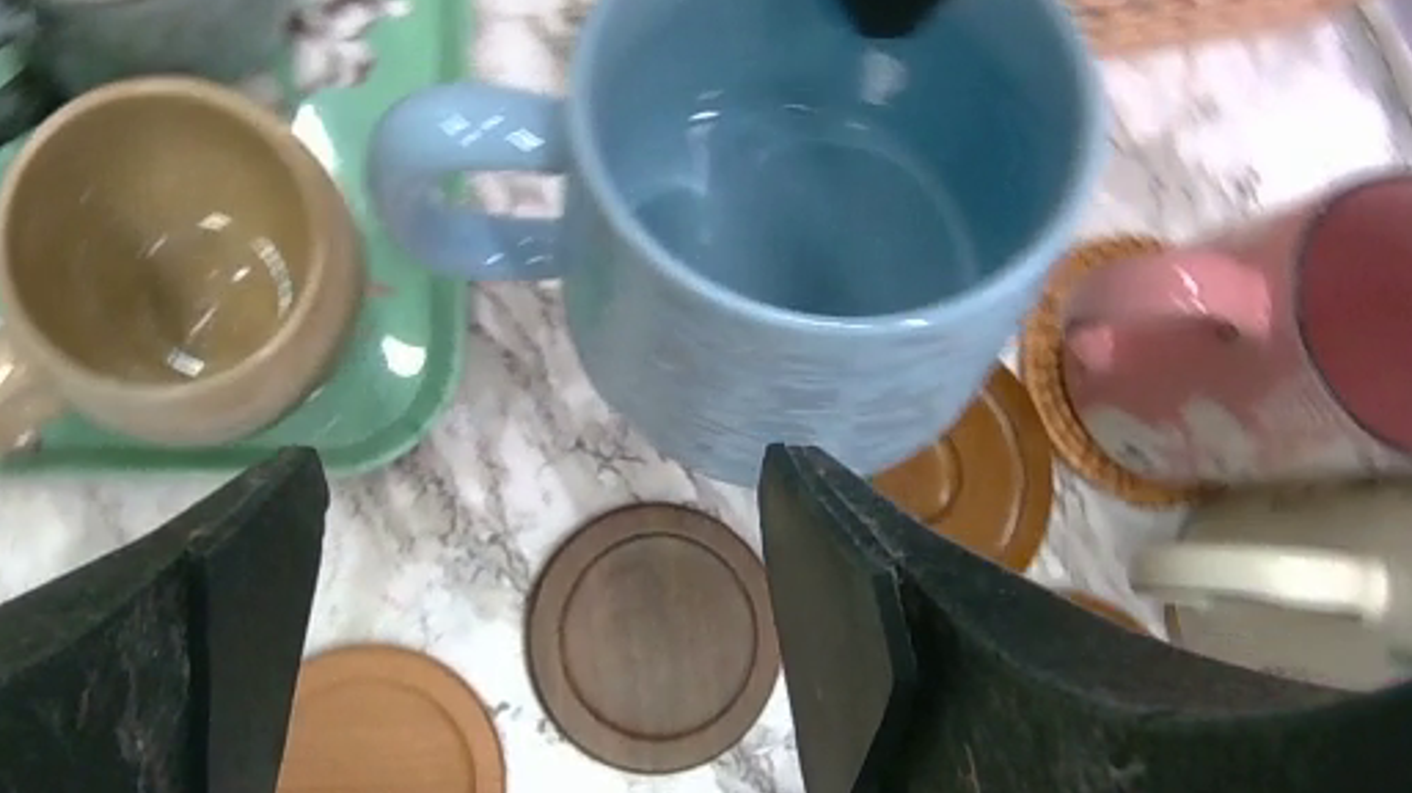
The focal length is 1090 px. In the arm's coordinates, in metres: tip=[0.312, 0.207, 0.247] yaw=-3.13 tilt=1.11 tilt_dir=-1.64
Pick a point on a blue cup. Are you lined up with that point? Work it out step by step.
Blue cup: pixel (802, 243)
Going straight down, the gripper lands at: (444, 530)
Gap right in the image ≈ 0.068 m
Gap up in the image ≈ 0.056 m
Image right, in the arm's axes = (cos(yaw), sin(yaw)) = (cos(-3.13), sin(-3.13)) = (-1.000, -0.012)
Image up, in the arm's axes = (-sin(yaw), cos(yaw)) = (0.012, -1.000)
Move = gap right · image right + gap up · image up = 0.068 · (-1.000, -0.012) + 0.056 · (0.012, -1.000) = (-0.067, -0.057) m
New position = tip + move = (0.312, 0.207) + (-0.067, -0.057) = (0.245, 0.150) m
Distance to move = √((-0.067)² + (-0.057)²) = 0.088 m
Lined up (within 0.02 m)? 0.088 ≥ 0.02, so no
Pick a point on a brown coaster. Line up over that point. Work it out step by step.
Brown coaster: pixel (650, 629)
Going straight down, the gripper lands at: (444, 530)
Gap right in the image ≈ 0.070 m
Gap up in the image ≈ -0.033 m
Image right, in the arm's axes = (cos(yaw), sin(yaw)) = (cos(-3.13), sin(-3.13)) = (-1.000, -0.012)
Image up, in the arm's axes = (-sin(yaw), cos(yaw)) = (0.012, -1.000)
Move = gap right · image right + gap up · image up = 0.070 · (-1.000, -0.012) + (-0.033) · (0.012, -1.000) = (-0.070, 0.032) m
New position = tip + move = (0.312, 0.207) + (-0.070, 0.032) = (0.242, 0.239) m
Distance to move = √((-0.070)² + 0.032²) = 0.077 m
Lined up to begin with (within 0.02 m)? 0.077 ≥ 0.02, so no
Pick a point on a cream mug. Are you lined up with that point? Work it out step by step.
Cream mug: pixel (174, 243)
Going straight down, the gripper lands at: (444, 530)
Gap right in the image ≈ -0.092 m
Gap up in the image ≈ 0.092 m
Image right, in the arm's axes = (cos(yaw), sin(yaw)) = (cos(-3.13), sin(-3.13)) = (-1.000, -0.012)
Image up, in the arm's axes = (-sin(yaw), cos(yaw)) = (0.012, -1.000)
Move = gap right · image right + gap up · image up = -0.092 · (-1.000, -0.012) + 0.092 · (0.012, -1.000) = (0.093, -0.091) m
New position = tip + move = (0.312, 0.207) + (0.093, -0.091) = (0.405, 0.116) m
Distance to move = √(0.093² + (-0.091)²) = 0.130 m
Lined up (within 0.02 m)? 0.130 ≥ 0.02, so no
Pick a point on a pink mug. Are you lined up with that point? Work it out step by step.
Pink mug: pixel (1281, 351)
Going straight down, the gripper lands at: (444, 530)
Gap right in the image ≈ 0.227 m
Gap up in the image ≈ 0.044 m
Image right, in the arm's axes = (cos(yaw), sin(yaw)) = (cos(-3.13), sin(-3.13)) = (-1.000, -0.012)
Image up, in the arm's axes = (-sin(yaw), cos(yaw)) = (0.012, -1.000)
Move = gap right · image right + gap up · image up = 0.227 · (-1.000, -0.012) + 0.044 · (0.012, -1.000) = (-0.226, -0.047) m
New position = tip + move = (0.312, 0.207) + (-0.226, -0.047) = (0.086, 0.160) m
Distance to move = √((-0.226)² + (-0.047)²) = 0.231 m
Lined up (within 0.02 m)? 0.231 ≥ 0.02, so no
